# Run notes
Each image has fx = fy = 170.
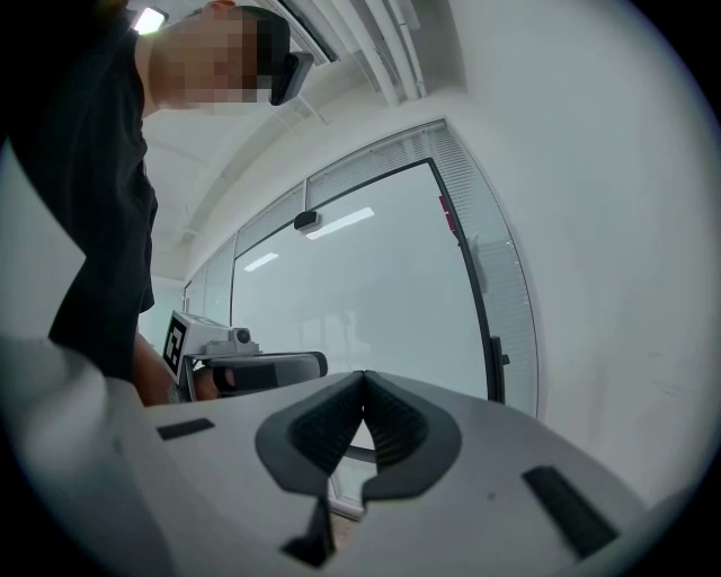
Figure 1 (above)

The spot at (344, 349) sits 51 cm from the camera.
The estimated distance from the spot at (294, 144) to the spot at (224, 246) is 153 cm.
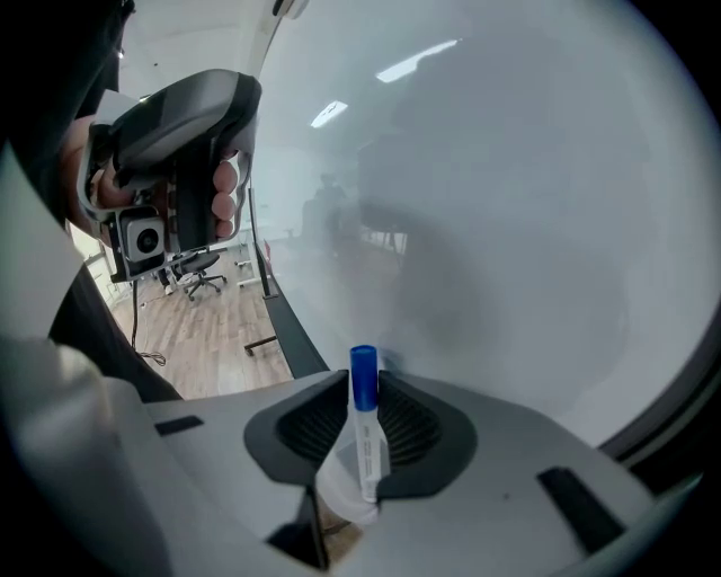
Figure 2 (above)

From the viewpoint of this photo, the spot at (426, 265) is 8 cm away.
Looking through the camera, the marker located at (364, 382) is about 10 cm away.
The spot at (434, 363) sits 9 cm from the camera.
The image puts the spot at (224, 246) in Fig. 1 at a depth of 184 cm.
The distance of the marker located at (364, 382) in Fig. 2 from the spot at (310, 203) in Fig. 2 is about 18 cm.
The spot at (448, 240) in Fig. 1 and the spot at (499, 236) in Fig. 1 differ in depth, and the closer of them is the spot at (448, 240) in Fig. 1.
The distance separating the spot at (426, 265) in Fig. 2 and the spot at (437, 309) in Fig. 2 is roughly 2 cm.
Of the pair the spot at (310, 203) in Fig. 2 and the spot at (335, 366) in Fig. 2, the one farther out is the spot at (335, 366) in Fig. 2.
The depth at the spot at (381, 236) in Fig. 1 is 52 cm.
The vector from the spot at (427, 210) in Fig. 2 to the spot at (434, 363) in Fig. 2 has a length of 8 cm.
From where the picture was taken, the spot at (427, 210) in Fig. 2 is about 7 cm away.
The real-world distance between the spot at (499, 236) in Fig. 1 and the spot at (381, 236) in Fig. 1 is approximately 55 cm.
